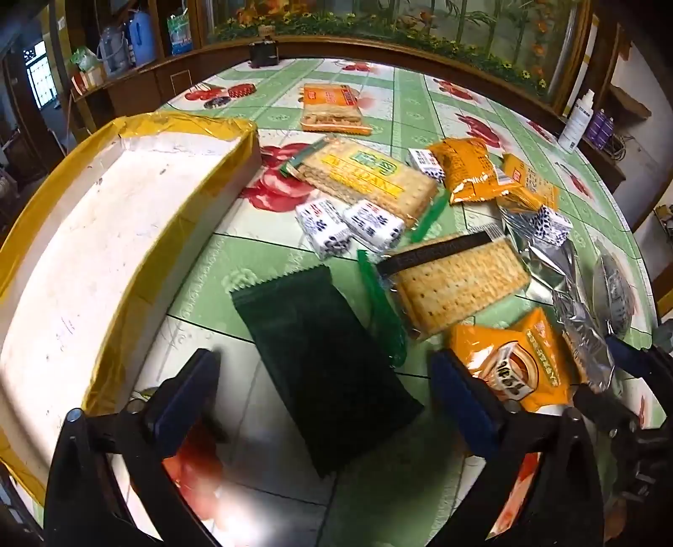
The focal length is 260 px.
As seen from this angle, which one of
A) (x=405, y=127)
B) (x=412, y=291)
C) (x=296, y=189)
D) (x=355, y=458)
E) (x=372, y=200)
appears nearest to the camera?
(x=355, y=458)

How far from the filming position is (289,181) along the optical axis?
0.177 meters

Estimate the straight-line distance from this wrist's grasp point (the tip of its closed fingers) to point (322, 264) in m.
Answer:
0.042

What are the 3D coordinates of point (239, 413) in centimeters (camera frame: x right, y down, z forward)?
(-3.8, 6.1, 10.0)

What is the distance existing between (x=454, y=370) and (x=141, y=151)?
31.1 cm

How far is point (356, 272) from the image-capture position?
0.139m

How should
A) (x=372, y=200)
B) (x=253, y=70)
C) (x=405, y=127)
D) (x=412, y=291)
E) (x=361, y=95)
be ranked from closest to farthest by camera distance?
(x=412, y=291), (x=372, y=200), (x=405, y=127), (x=361, y=95), (x=253, y=70)

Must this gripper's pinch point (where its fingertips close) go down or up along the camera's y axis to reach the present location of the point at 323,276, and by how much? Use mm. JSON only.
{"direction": "up", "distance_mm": 35}

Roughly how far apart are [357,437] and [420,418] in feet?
0.102

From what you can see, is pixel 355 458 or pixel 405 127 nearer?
pixel 355 458

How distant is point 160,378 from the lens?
0.341 feet

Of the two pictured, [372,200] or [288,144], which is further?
[288,144]

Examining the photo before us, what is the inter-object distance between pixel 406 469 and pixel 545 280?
0.510 ft

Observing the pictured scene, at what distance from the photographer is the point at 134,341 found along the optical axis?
0.093 metres

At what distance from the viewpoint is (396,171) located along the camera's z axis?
0.159 metres

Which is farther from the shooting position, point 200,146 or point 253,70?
point 253,70

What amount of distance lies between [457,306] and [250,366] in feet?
0.328

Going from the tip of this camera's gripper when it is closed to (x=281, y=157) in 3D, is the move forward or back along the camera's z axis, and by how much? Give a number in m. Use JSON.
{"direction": "forward", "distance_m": 0.062}

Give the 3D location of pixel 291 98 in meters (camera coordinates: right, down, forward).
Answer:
(-0.041, -0.220, 0.266)

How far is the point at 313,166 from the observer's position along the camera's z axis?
161 mm

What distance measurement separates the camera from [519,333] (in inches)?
4.32

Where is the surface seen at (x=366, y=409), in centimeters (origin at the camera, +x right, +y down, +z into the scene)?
(1.8, 5.7, 10.0)

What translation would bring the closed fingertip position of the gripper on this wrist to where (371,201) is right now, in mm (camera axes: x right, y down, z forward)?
(29, -80, 20)

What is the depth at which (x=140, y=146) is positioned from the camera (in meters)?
0.194

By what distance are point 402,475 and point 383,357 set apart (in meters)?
0.058

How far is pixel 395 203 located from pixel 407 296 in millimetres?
60

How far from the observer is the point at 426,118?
0.256 metres
